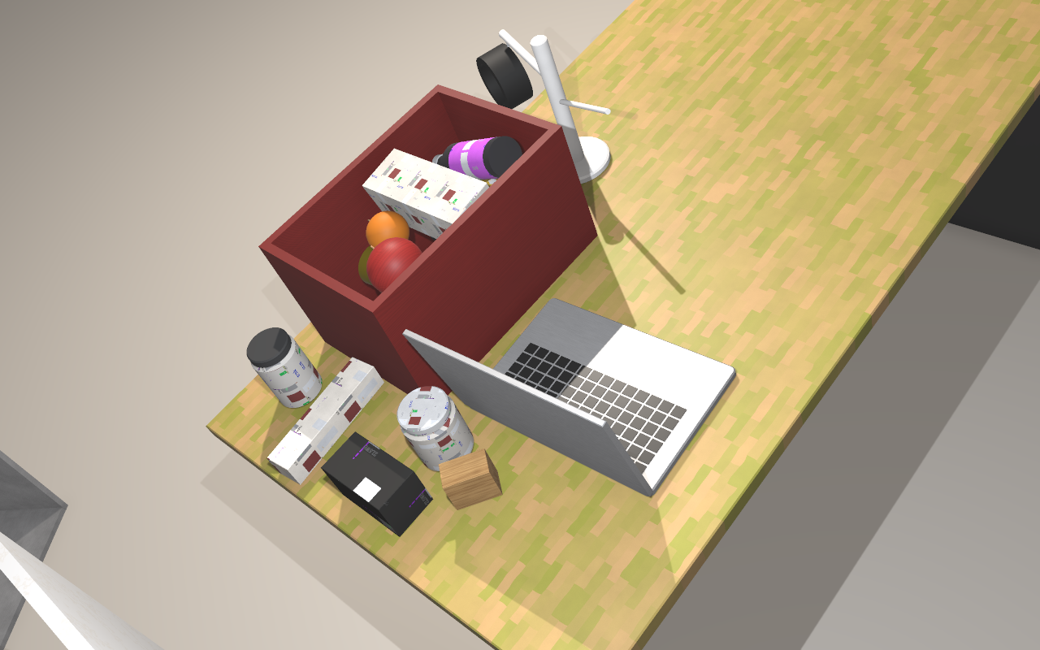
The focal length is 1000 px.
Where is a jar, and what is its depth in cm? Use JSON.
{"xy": [283, 367], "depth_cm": 142.7}
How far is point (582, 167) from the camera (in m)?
1.64
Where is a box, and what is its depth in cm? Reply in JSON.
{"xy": [326, 420], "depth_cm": 140.7}
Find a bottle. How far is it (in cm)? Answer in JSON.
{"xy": [481, 157], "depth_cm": 141.8}
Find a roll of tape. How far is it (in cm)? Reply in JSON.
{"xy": [505, 76], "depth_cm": 162.5}
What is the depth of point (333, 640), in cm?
212.7
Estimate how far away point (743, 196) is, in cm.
150.7
